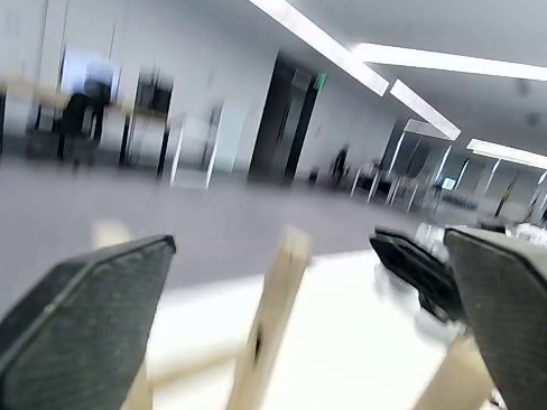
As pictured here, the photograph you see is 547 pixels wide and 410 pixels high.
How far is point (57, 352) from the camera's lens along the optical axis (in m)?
0.054

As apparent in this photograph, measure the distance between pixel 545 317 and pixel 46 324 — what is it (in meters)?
0.083

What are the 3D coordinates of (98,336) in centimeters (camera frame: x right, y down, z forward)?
(-3.4, 2.5, 6.5)

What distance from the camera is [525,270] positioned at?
0.206 ft

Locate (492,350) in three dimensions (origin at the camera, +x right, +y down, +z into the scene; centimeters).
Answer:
(4.9, 3.3, 7.3)

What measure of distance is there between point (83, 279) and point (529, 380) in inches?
3.35

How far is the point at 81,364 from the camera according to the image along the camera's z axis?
0.196ft

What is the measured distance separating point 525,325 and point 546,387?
1.1 cm

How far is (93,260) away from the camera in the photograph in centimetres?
6.6

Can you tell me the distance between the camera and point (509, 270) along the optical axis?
0.067 metres

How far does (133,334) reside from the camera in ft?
0.256

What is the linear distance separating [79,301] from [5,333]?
0.035ft

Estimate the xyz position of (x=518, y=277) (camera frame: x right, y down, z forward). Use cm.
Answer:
(4.8, 1.4, 6.4)

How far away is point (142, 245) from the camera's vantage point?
84 mm

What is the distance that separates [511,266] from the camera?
6.6 centimetres

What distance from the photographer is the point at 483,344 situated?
77 mm
